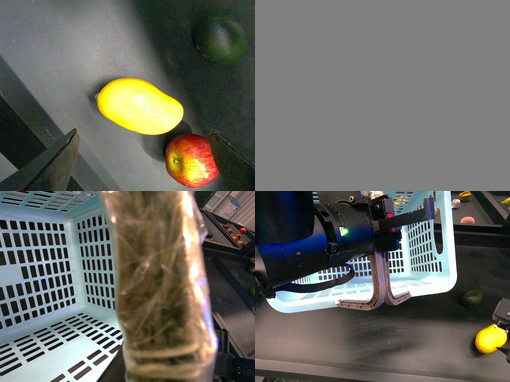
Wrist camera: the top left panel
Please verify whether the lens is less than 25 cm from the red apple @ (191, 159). Yes.
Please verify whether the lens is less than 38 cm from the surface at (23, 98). Yes.
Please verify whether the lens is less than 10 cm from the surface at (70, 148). Yes.
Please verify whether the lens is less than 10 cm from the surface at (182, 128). No.
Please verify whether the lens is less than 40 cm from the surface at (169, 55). Yes.
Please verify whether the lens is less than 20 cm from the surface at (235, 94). No.
